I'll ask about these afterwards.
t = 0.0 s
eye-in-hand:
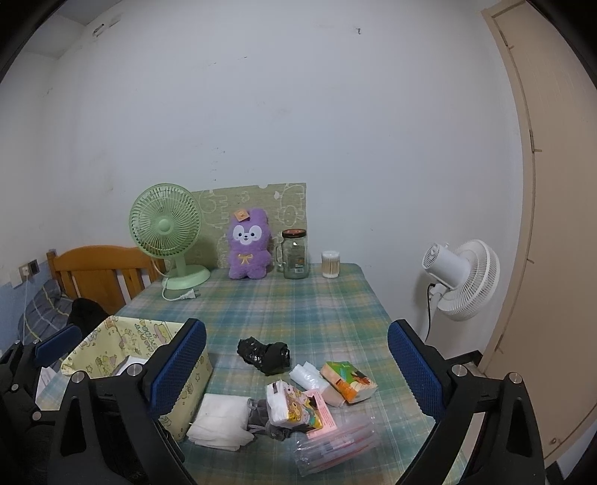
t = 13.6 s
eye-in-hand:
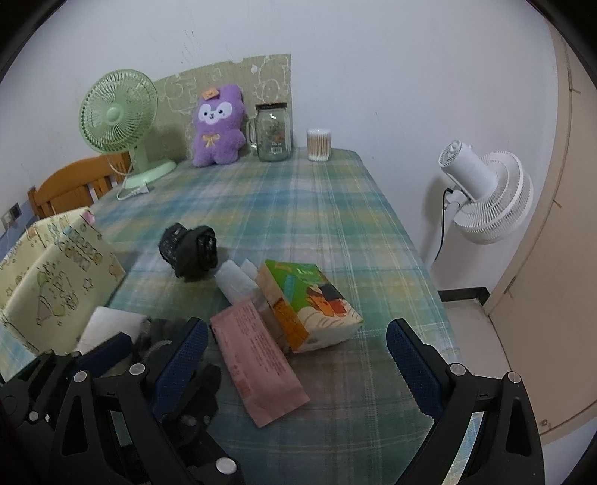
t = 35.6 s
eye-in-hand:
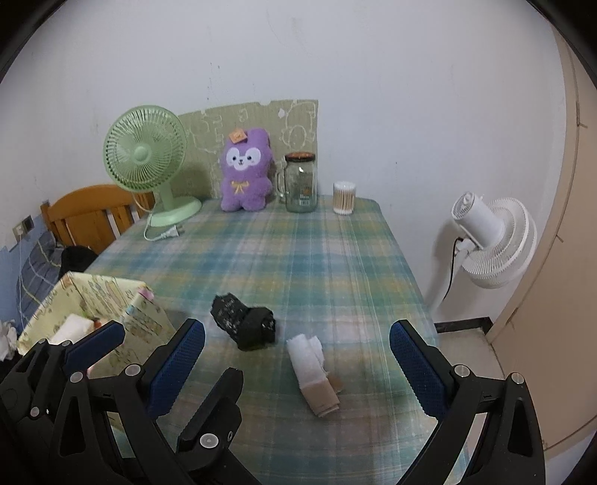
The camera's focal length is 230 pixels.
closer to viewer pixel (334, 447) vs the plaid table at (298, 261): pixel (334, 447)
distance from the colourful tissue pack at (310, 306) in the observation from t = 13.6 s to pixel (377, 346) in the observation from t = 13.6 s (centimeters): 6.6
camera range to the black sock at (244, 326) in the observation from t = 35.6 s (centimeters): 23.9
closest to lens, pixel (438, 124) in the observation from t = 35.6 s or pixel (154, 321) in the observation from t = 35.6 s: pixel (154, 321) in the observation from t = 35.6 s
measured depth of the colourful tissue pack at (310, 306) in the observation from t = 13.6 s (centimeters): 14.1
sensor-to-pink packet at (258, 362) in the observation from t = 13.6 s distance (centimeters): 13.8
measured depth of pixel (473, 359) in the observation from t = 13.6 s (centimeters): 75.6
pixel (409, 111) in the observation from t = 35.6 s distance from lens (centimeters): 47.9
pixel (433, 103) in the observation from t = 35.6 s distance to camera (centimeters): 45.2
